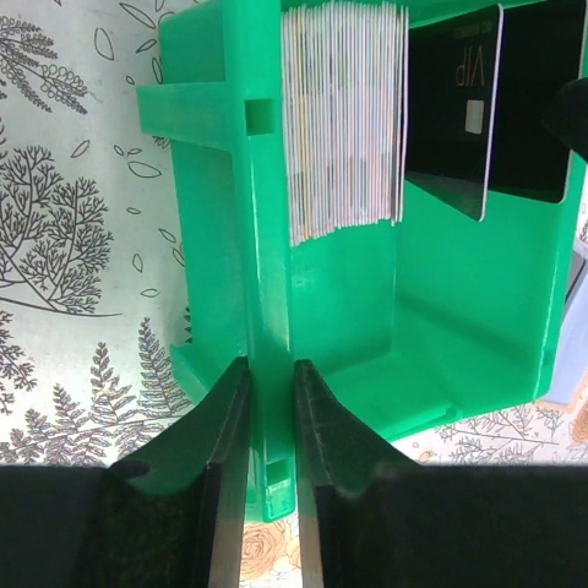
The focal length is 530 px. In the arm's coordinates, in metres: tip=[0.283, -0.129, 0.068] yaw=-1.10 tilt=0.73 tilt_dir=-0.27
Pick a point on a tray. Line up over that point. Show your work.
Tray: at (268, 246)
Where the gripper would land: (223, 326)
Error right in the image ≈ -0.011 m (measured parallel to the ground, though from here the point appears right of the landing spot)
Error up in the image ≈ 0.039 m
Image right, in the arm's axes = (cos(yaw), sin(yaw)) = (cos(-1.10), sin(-1.10)) = (0.454, -0.891)
Image up, in the arm's axes = (-sin(yaw), cos(yaw)) = (0.891, 0.454)
Move = error right × image right + error up × image up = -0.011 × (0.454, -0.891) + 0.039 × (0.891, 0.454) = (0.030, 0.028) m
Target = tip + move = (0.283, -0.129) + (0.030, 0.028) = (0.313, -0.101) m
Distance to move = √(0.030² + 0.028²) = 0.041 m
Lined up before the move (within 0.02 m)? 0.041 ≥ 0.02, so no
